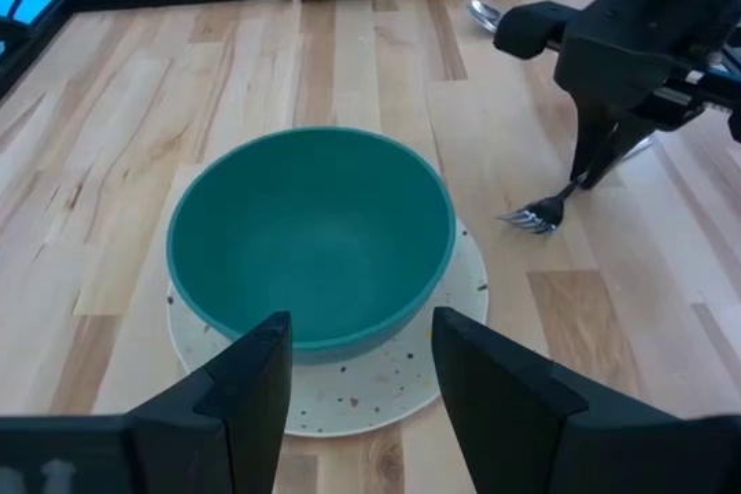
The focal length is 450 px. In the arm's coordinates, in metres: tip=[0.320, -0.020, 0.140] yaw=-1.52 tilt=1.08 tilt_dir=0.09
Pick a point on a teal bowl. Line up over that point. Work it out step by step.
Teal bowl: pixel (310, 233)
Where the gripper would land: (358, 487)
Gap right in the image ~ -0.024 m
Gap up in the image ~ 0.149 m
Image right, in the arm's axes = (cos(yaw), sin(yaw)) = (cos(-1.52), sin(-1.52)) = (0.051, -0.999)
Image up, in the arm's axes = (-sin(yaw), cos(yaw)) = (0.999, 0.051)
Move = gap right * image right + gap up * image up = -0.024 * (0.051, -0.999) + 0.149 * (0.999, 0.051) = (0.148, 0.032) m
New position = tip + move = (0.320, -0.020) + (0.148, 0.032) = (0.468, 0.012) m
Distance to move = sqrt(0.148**2 + 0.032**2) = 0.151 m
Lined up before the move (within 0.02 m)? 0.151 >= 0.02, so no
